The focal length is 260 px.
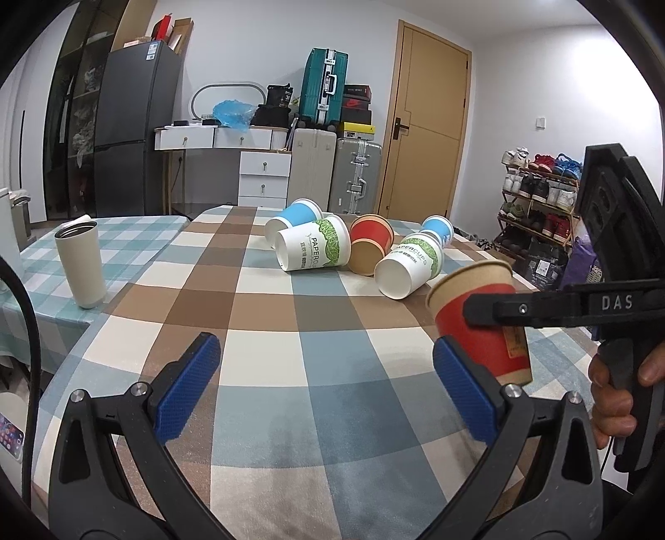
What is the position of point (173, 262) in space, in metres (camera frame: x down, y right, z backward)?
(-0.001, -0.238, -0.347)

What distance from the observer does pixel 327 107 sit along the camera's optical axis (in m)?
1.64

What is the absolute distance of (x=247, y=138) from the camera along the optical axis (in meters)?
1.62

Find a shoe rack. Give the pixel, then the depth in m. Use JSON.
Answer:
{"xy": [536, 200], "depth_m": 1.375}

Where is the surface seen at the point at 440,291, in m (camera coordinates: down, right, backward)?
(0.020, 0.081, -0.169)

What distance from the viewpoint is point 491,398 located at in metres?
0.06

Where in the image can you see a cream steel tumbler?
(81, 266)

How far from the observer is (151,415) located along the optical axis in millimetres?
55

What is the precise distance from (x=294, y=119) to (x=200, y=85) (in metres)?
1.10

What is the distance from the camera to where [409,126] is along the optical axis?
2303 mm

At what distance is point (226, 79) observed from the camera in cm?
177.8

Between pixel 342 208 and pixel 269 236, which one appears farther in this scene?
pixel 342 208

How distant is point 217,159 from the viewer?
2.06 meters

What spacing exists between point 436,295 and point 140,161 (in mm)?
2221

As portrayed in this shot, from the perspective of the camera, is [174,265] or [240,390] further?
[174,265]

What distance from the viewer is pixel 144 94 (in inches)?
50.47

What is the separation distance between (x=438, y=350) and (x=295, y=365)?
143 millimetres

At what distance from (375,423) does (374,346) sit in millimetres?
94

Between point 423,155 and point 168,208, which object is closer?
point 168,208
